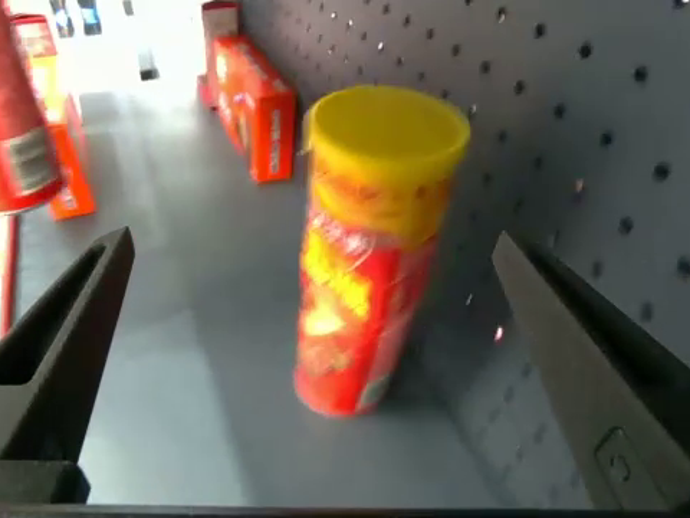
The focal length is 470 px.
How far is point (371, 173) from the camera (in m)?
0.196
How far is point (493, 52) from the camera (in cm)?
22.6
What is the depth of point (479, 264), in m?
0.275
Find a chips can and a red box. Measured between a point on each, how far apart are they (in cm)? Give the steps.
Chips can: at (387, 134), depth ≈ 20.5 cm
Red box: at (255, 92), depth ≈ 46.1 cm
Offset across the image ≈ 13.2 cm
Depth offset = 46.1 - 20.5 = 25.6 cm
Straight-line distance = sqrt(offset across the image^2 + depth offset^2) = sqrt(13.2^2 + 25.6^2) = 28.8 cm
